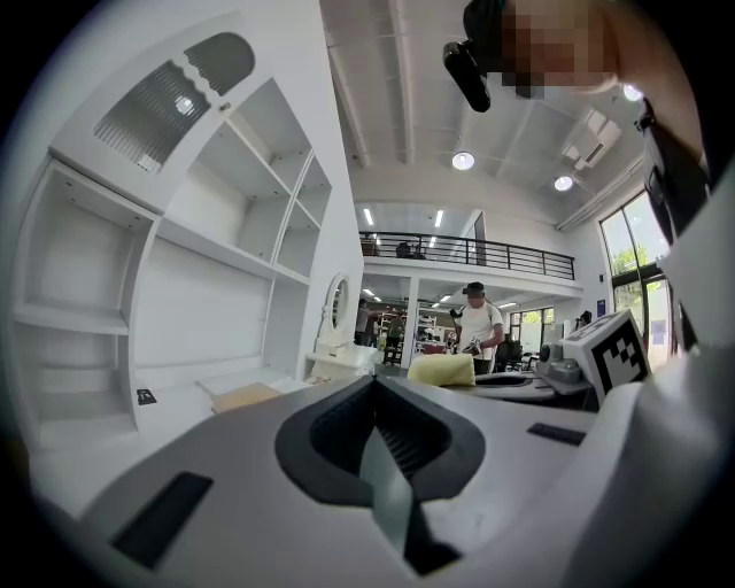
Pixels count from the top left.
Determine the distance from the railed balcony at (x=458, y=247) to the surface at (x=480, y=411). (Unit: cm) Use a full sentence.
The segment joining the railed balcony at (x=458, y=247) and the surface at (x=480, y=411) has a length of 537.9cm.
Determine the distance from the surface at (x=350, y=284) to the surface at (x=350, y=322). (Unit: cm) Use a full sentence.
The segment joining the surface at (x=350, y=284) and the surface at (x=350, y=322) has a length of 54.2cm.
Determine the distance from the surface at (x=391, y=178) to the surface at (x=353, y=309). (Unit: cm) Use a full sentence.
The segment joining the surface at (x=391, y=178) and the surface at (x=353, y=309) has a length of 465.1cm.
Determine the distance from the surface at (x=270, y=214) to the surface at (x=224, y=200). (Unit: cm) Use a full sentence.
The segment joining the surface at (x=270, y=214) and the surface at (x=224, y=200) has a length of 21.5cm.
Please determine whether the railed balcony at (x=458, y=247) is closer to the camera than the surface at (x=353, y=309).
no
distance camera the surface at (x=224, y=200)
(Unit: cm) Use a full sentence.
Measured from the camera, the surface at (x=224, y=200) is 54.7cm away.
